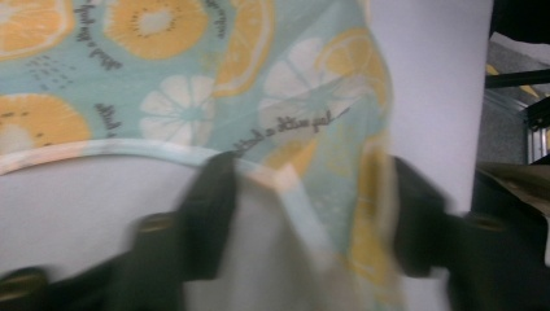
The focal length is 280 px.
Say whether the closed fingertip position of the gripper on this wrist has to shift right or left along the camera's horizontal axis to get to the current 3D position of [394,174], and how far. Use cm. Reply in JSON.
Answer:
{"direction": "right", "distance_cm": 2.6}

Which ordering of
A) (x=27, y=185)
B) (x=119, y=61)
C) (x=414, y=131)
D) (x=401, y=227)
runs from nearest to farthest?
(x=401, y=227) → (x=27, y=185) → (x=119, y=61) → (x=414, y=131)

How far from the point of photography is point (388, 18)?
174 millimetres

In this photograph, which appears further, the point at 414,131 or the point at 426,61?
the point at 426,61

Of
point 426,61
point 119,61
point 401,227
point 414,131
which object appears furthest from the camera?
point 426,61

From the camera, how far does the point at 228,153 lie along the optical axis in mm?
97

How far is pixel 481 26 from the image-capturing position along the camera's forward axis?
0.194 meters

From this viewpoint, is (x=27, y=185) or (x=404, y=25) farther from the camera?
(x=404, y=25)

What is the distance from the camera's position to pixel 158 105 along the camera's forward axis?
0.122m

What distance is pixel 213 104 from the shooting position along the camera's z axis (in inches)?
5.00

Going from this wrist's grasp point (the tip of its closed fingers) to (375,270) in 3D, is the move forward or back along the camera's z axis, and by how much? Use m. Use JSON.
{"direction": "back", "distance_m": 0.021}

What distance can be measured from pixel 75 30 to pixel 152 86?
1.74 inches

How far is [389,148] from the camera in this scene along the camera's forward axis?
0.136 m

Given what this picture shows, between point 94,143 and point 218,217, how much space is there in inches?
2.77

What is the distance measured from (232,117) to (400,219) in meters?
0.080

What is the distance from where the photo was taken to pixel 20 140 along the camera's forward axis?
0.105 m

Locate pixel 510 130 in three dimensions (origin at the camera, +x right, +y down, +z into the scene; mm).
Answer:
(1131, -123, 1342)

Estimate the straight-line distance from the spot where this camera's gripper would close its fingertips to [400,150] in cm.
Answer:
6.2

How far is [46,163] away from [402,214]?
125mm

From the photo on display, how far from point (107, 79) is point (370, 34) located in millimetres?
137

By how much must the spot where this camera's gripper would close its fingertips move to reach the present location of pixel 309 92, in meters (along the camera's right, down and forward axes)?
(0.005, -0.034, 0.007)

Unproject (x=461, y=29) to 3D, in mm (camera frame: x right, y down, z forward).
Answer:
(126, -86, 189)

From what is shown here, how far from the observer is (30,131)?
0.107m

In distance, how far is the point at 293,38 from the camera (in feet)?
0.463

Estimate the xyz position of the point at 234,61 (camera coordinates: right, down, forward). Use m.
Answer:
(-0.020, -0.045, 0.136)

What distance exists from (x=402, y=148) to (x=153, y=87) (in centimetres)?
12.4

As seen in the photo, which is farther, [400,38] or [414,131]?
[400,38]
